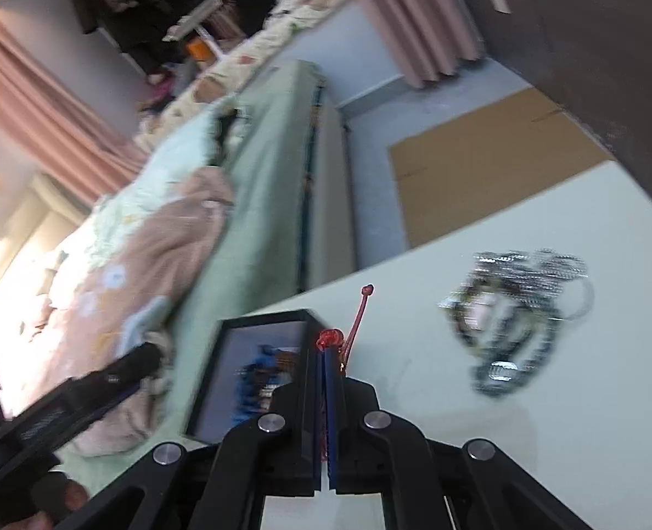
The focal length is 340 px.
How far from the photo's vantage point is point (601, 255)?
18.8 centimetres

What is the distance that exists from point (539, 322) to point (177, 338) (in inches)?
17.99

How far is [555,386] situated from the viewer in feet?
0.55

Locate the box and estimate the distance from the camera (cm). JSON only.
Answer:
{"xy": [259, 375], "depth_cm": 28.5}

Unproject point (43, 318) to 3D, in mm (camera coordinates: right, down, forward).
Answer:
(-1251, 236, 1093)

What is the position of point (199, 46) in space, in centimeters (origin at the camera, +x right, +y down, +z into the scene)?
(-67.4, -117.8, 145.0)

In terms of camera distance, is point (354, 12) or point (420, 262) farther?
point (354, 12)

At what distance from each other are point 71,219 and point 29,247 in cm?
40.6

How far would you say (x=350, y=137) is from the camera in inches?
61.85

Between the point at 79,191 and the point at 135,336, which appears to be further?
the point at 79,191

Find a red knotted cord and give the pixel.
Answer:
(331, 338)

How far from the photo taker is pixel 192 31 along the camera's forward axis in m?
1.42

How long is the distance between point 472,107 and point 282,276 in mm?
1110

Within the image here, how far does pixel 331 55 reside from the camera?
1423 mm

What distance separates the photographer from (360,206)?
1186mm

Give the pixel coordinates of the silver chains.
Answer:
(517, 321)

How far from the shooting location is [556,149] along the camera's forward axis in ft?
2.62

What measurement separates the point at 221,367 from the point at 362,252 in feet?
2.57

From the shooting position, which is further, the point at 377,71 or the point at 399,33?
the point at 377,71

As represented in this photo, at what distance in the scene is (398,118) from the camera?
142.8 cm
